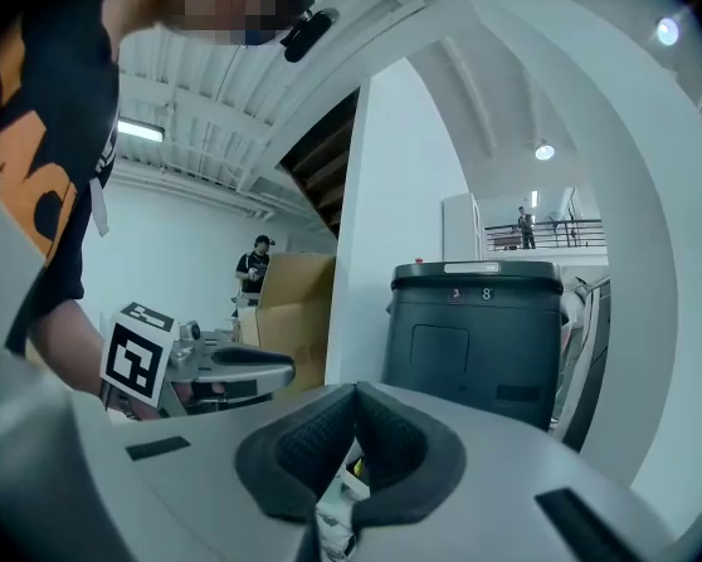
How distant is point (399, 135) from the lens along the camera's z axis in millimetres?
1113

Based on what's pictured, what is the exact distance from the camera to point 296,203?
3.243 m

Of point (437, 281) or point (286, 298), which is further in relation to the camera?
point (286, 298)

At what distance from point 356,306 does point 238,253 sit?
337.5cm

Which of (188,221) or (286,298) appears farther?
(188,221)

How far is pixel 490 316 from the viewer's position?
0.419 m

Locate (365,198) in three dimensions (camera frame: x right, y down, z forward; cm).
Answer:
(6.5, -38.8, 84.4)

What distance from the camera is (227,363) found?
167 mm

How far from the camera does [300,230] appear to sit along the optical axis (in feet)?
13.539

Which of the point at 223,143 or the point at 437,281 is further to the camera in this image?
the point at 223,143

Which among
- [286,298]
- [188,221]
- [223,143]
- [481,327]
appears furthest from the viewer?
[188,221]

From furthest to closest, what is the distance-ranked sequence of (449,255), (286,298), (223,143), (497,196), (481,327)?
(497,196) → (223,143) → (449,255) → (286,298) → (481,327)

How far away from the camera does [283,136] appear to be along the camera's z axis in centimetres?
161.8

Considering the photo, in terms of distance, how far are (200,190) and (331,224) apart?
2.370 meters

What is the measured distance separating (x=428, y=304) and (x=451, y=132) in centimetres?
410.7

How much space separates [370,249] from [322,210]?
1.989 m

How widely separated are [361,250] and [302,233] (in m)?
3.659

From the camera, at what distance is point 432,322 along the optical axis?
0.515 m

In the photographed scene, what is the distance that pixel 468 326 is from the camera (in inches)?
17.65

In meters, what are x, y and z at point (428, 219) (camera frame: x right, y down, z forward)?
(0.582, -0.471, 1.336)

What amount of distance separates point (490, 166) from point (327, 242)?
14.101 ft

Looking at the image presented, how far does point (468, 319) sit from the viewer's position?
17.74 inches

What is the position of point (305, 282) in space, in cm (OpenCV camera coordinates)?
(-20.0, 0.5, 81.3)
